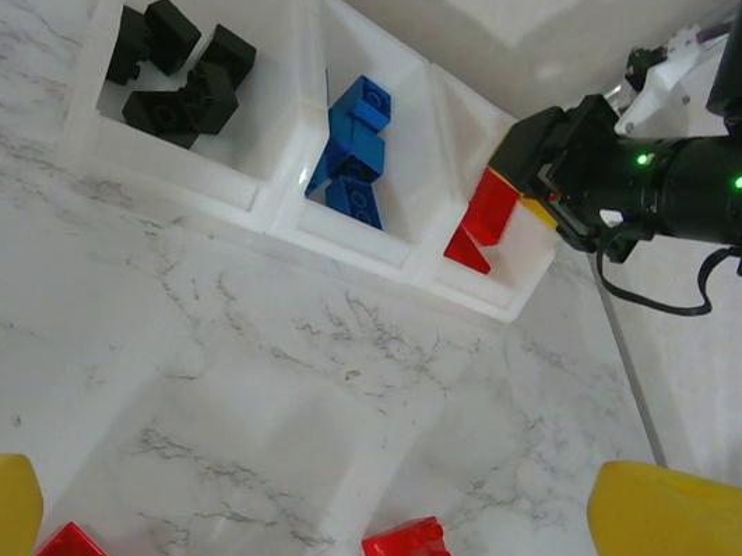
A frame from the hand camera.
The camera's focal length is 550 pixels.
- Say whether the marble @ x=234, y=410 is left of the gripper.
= yes
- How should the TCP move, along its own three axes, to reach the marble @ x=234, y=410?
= 4.5 centimetres left, 12.1 centimetres down and 16.8 centimetres forward
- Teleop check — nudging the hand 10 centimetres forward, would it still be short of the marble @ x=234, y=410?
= yes
